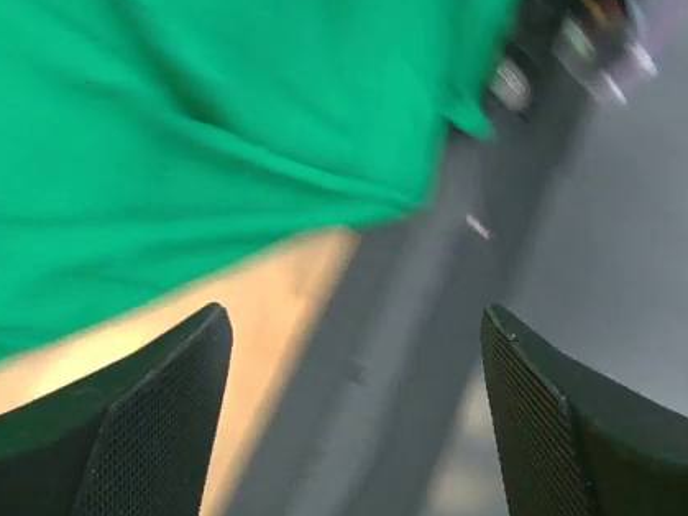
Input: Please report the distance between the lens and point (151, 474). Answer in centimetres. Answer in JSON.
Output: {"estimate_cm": 10.3}
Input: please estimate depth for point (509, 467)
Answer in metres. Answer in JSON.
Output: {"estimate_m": 0.120}
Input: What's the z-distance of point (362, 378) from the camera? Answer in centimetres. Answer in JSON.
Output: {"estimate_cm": 37.9}
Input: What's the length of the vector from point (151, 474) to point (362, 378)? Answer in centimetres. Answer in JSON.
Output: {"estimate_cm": 28.1}
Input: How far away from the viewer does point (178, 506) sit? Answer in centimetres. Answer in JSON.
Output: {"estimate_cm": 11.6}
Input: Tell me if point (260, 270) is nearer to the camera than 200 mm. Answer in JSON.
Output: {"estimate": false}
